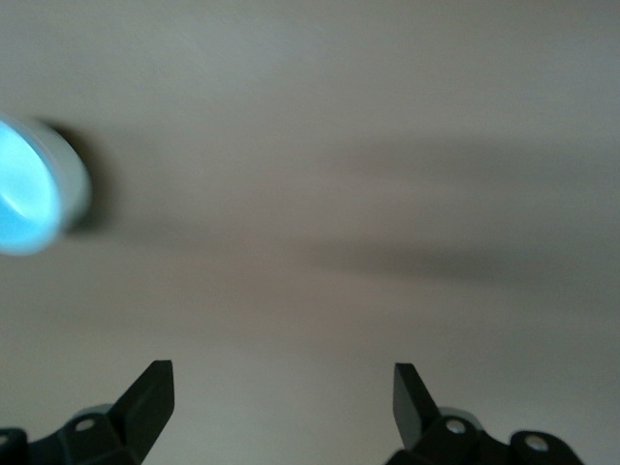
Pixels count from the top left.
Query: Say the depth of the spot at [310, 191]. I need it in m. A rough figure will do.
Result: Depth: 0.36 meters.
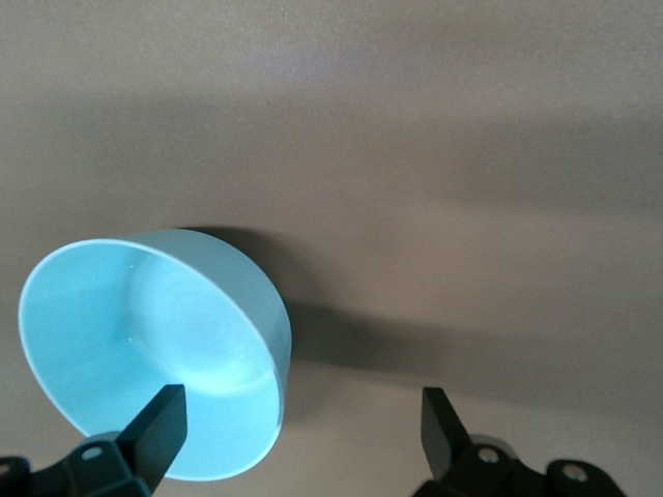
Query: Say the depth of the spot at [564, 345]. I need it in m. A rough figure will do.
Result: Depth: 0.17 meters.
